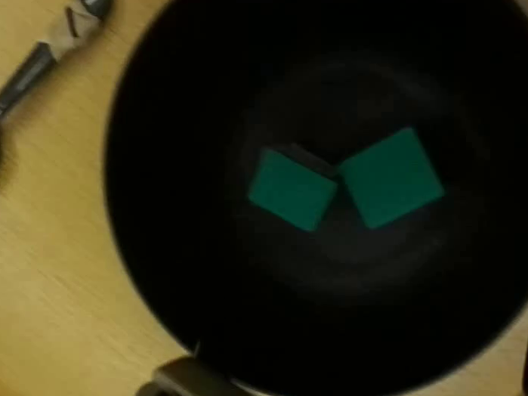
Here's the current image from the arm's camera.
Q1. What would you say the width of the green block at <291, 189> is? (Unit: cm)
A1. The estimated width of the green block at <291, 189> is 2.3 cm.

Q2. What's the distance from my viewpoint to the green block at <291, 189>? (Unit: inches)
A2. The green block at <291, 189> lies at roughly 9.1 in from the camera.

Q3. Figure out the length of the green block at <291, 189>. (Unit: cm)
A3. The longest measurement of the green block at <291, 189> is around 3.3 cm.

